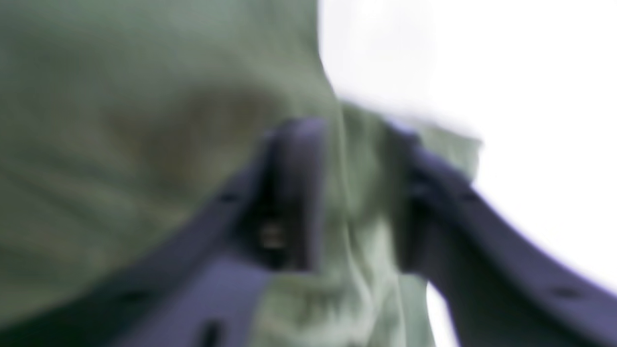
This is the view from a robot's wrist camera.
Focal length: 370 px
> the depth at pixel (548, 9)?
Roughly 205 millimeters.
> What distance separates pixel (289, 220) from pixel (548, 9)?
The distance is about 218 millimeters.
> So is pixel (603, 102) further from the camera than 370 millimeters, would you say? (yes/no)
no
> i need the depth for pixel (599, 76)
The depth is 218 millimeters.
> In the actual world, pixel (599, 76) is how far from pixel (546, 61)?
Roughly 45 millimeters in a straight line.
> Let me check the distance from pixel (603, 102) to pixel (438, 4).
Straight line: 136 millimeters.
